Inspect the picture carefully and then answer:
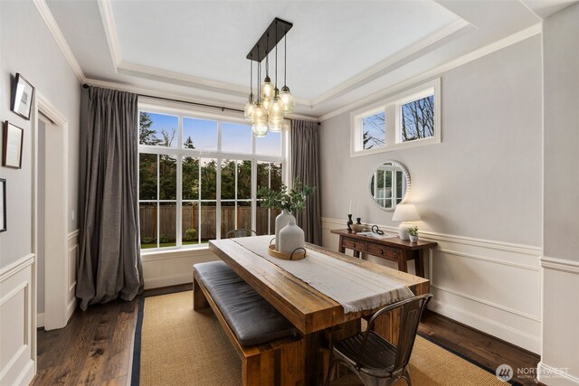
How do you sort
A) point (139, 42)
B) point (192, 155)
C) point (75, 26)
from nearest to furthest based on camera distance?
point (75, 26), point (139, 42), point (192, 155)

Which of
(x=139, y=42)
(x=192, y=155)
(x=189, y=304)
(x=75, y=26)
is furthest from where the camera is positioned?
(x=192, y=155)

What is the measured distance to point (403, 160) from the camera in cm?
345

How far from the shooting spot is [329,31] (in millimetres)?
2566

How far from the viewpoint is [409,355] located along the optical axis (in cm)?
154

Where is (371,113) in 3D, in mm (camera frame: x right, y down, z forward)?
(1183, -1150, 3990)

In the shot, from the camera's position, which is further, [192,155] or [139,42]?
[192,155]

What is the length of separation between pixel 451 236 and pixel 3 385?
3655 millimetres

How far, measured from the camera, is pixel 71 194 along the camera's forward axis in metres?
2.94

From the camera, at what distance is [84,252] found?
10.3ft

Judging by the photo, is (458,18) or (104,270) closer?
(458,18)

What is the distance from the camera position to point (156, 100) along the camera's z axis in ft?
12.2

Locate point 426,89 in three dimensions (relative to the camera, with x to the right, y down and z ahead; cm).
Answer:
(159, -120, 321)

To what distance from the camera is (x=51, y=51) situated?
225 centimetres

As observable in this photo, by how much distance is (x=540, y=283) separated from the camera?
90.4 inches

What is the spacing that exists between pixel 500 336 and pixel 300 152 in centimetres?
345

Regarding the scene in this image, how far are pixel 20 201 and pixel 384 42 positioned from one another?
3237 millimetres

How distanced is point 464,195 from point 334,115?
246 cm

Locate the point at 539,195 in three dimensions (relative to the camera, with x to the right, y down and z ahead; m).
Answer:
(2.07, 0.02, 2.29)

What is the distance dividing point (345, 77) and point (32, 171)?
3.31m

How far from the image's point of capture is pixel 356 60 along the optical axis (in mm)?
3129

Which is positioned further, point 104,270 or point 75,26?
point 104,270

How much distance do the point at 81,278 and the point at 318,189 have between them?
11.6 ft
